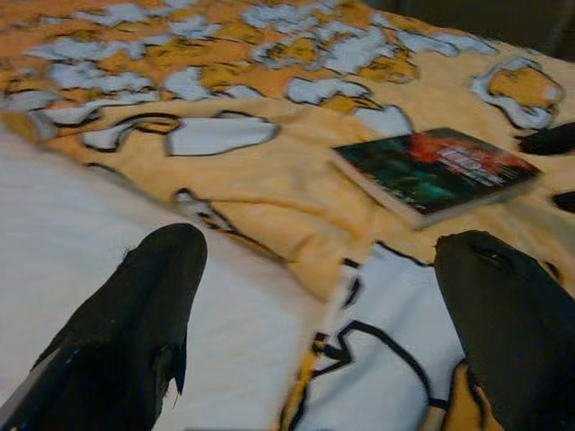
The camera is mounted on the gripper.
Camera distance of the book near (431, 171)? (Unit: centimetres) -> Its depth is about 37.9 centimetres.
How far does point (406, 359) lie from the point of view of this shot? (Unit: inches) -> Maybe 9.4 inches.
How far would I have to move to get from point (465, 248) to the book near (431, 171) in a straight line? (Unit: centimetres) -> approx 31.5 centimetres
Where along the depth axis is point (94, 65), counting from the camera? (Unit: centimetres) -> Maybe 66.8 centimetres.
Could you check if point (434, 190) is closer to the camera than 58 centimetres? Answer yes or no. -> Yes
